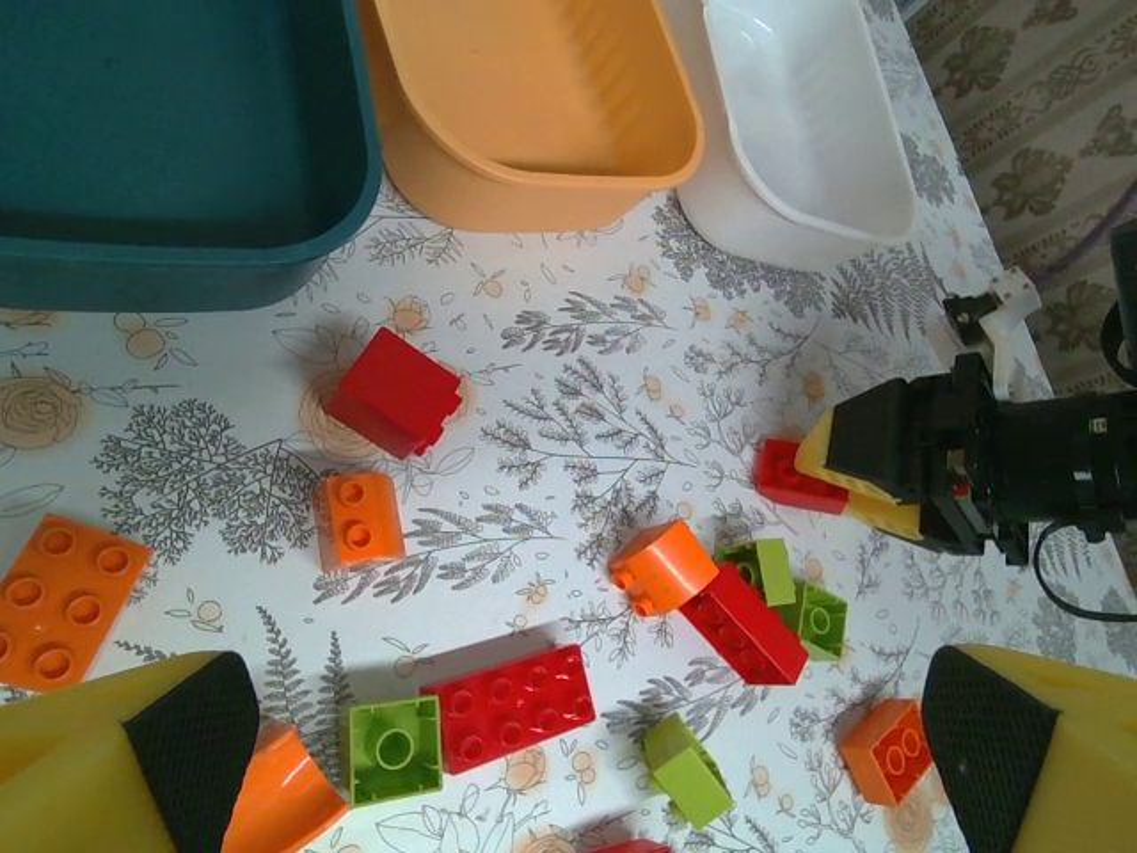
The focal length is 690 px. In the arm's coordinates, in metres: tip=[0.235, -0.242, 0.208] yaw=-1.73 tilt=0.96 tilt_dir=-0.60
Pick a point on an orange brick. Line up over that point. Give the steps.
Orange brick: pixel (357, 505)
Spot straight below the gripper: (312, 697)
Error right in the picture ≈ 0.002 m
Error up in the picture ≈ 0.063 m
Picture right, in the arm's axes = (cos(yaw), sin(yaw)) = (cos(-1.73), sin(-1.73)) = (-0.159, -0.987)
Picture up, in the arm's axes = (-sin(yaw), cos(yaw)) = (0.987, -0.159)
Move = error right · picture right + error up · picture up = 0.002 · (-0.159, -0.987) + 0.063 · (0.987, -0.159) = (0.062, -0.012) m
Target = tip + move = (0.235, -0.242) + (0.062, -0.012) = (0.297, -0.254) m
Length of the move = √(0.062² + (-0.012)²) = 0.063 m
Lined up before moving (within 0.02 m)? 0.063 ≥ 0.02, so no
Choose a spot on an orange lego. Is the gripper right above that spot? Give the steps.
Orange lego: pixel (661, 567)
Spot straight below the gripper: (312, 697)
Error right in the picture ≈ 0.138 m
Error up in the picture ≈ 0.054 m
Picture right, in the arm's axes = (cos(yaw), sin(yaw)) = (cos(-1.73), sin(-1.73)) = (-0.159, -0.987)
Picture up, in the arm's axes = (-sin(yaw), cos(yaw)) = (0.987, -0.159)
Move = error right · picture right + error up · picture up = 0.138 · (-0.159, -0.987) + 0.054 · (0.987, -0.159) = (0.031, -0.145) m
Target = tip + move = (0.235, -0.242) + (0.031, -0.145) = (0.266, -0.387) m
Length of the move = √(0.031² + (-0.145)²) = 0.148 m
Lined up (within 0.02 m)? 0.148 ≥ 0.02, so no
